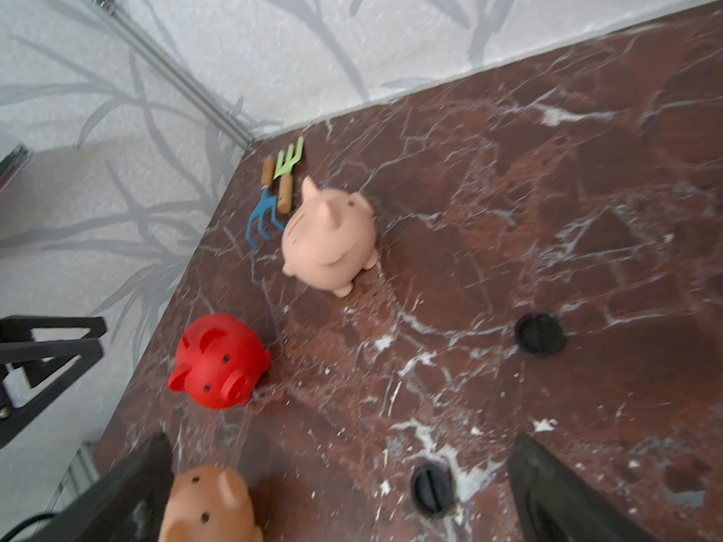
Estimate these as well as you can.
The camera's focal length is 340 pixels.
Relative to the camera, the peach piggy bank at 329,239 sits at a depth of 36.8 cm.
Relative to the camera, the red piggy bank at 223,359 sits at a depth of 39.3 cm.
Measured across, the red piggy bank at 223,359 comes to 10.6 cm.
